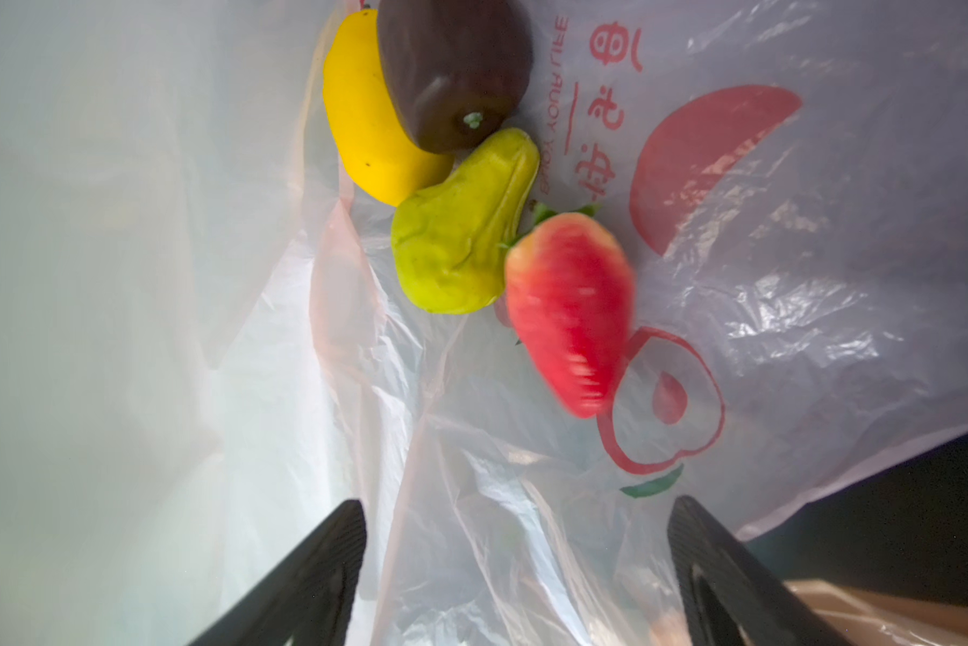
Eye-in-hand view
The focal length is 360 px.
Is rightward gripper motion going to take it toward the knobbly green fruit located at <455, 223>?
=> No
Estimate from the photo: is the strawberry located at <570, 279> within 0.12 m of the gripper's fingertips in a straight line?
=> Yes
